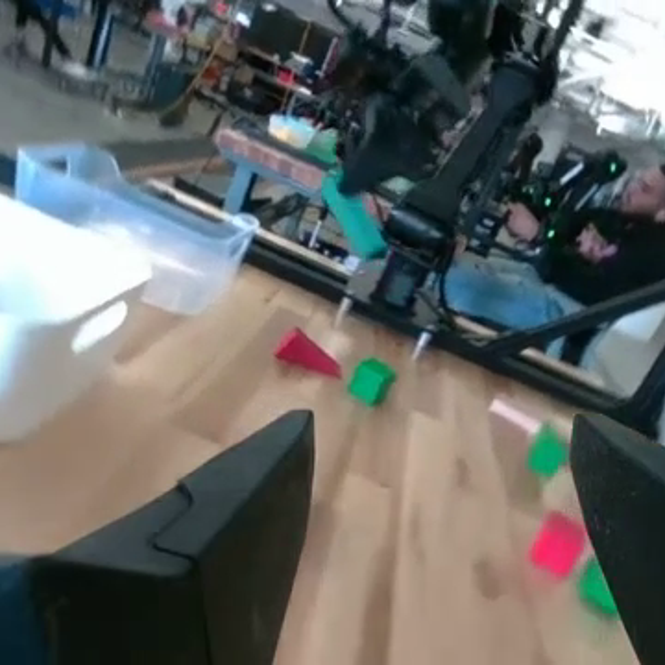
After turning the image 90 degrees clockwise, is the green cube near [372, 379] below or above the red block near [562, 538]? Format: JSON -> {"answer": "above"}
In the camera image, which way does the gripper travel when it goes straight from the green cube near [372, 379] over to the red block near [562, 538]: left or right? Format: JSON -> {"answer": "right"}
